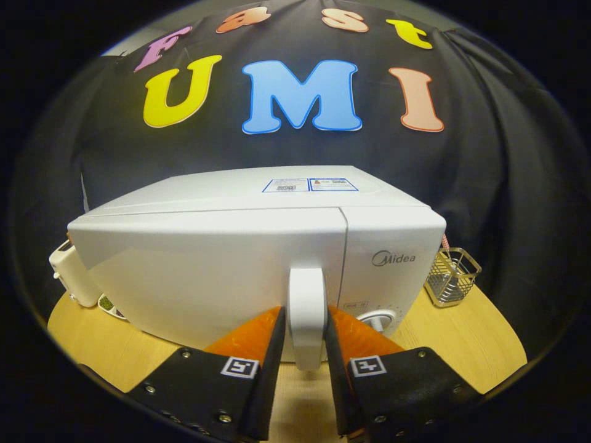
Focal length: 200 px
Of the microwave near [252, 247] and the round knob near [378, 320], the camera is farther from the round knob.
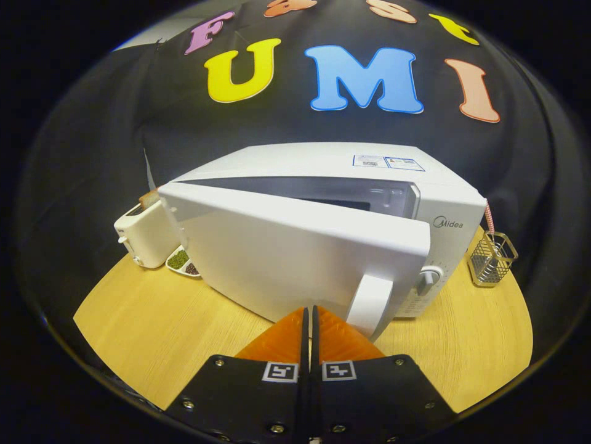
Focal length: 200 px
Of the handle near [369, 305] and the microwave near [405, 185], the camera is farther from the microwave.
